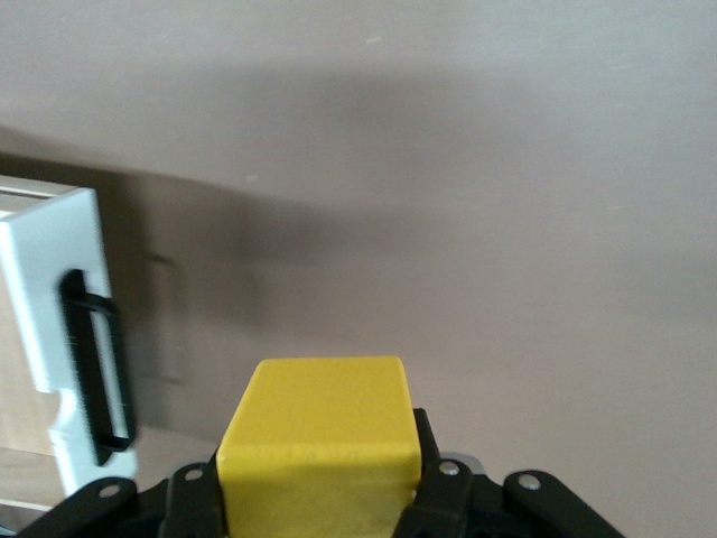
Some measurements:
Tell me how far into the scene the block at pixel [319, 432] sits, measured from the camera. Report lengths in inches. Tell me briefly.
Roughly 4.4 inches from the viewpoint.

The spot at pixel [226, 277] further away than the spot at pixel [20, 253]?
yes

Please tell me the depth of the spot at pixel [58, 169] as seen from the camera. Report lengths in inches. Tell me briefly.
Looks like 17.4 inches.

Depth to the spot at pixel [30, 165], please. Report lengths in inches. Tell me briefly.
17.6 inches from the camera.

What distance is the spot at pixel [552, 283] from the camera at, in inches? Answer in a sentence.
That's 14.3 inches.

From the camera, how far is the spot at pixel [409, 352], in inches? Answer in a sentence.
That's 16.9 inches.

